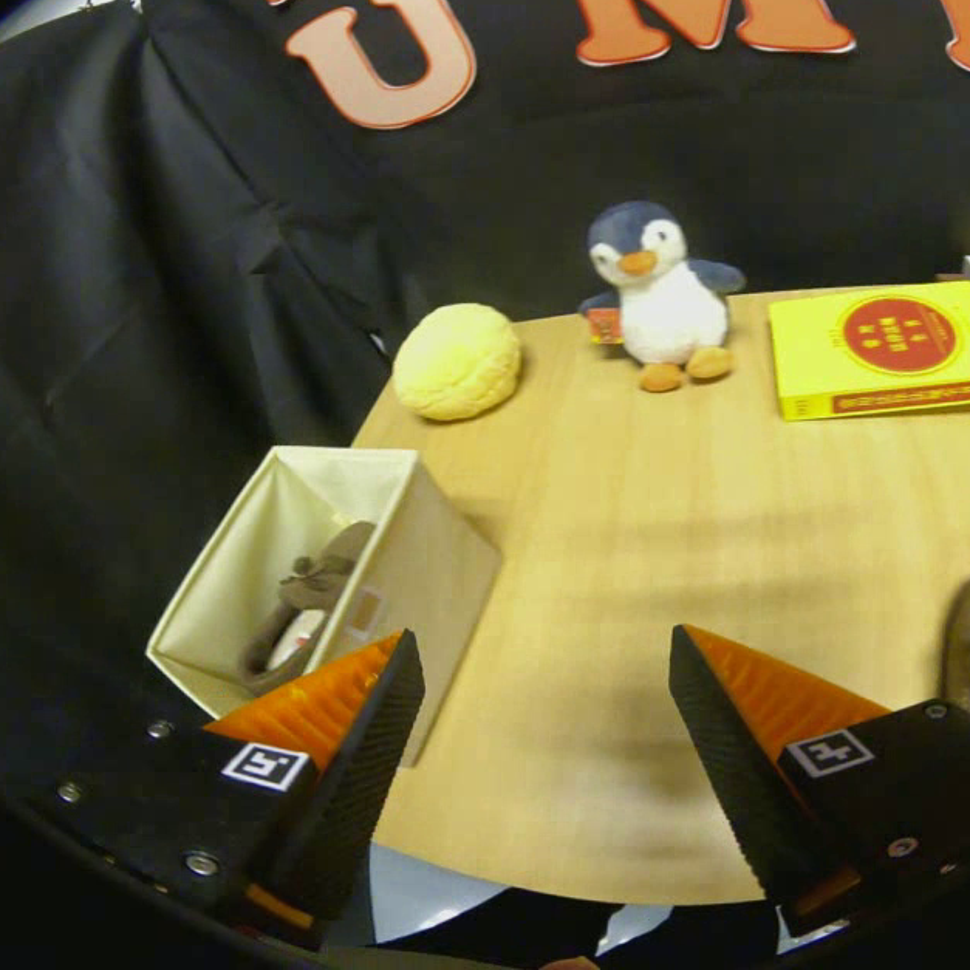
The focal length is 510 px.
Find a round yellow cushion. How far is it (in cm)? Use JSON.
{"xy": [458, 361], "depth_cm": 57.0}
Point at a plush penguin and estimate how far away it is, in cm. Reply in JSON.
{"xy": [659, 297], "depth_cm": 50.6}
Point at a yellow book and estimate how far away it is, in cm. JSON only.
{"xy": [890, 348], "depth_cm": 41.8}
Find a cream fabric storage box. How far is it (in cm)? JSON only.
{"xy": [426, 562], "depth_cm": 34.8}
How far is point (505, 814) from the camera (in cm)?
28.2
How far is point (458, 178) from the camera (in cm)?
70.3
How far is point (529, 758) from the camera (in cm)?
31.5
